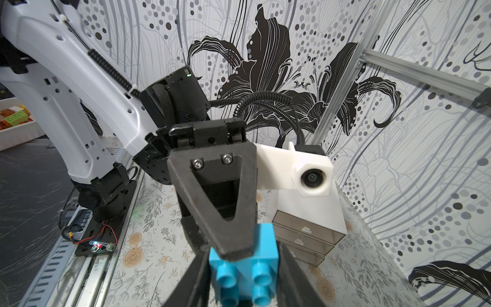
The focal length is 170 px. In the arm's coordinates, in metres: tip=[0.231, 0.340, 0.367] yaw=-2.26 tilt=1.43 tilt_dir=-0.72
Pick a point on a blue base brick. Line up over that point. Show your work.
Blue base brick: at (243, 279)
Spot straight below the gripper: (244, 251)
Offset right in the picture ≈ -0.002 m
Offset up in the picture ≈ -0.015 m
Picture right, in the arm's axes = (cos(yaw), sin(yaw)) = (cos(-2.26), sin(-2.26)) = (-0.636, -0.772)
Picture up, in the arm's axes = (-sin(yaw), cos(yaw)) = (0.772, -0.636)
Move = offset right * picture right + offset up * picture up = -0.002 * (-0.636, -0.772) + (-0.015) * (0.772, -0.636) = (-0.010, 0.011) m
Goal = tip + move = (0.231, 0.340) + (-0.010, 0.011) = (0.221, 0.351) m
Length of the move = sqrt((-0.010)^2 + 0.011^2) = 0.015 m
Already lined up (within 0.02 m)? 0.015 < 0.02, so yes
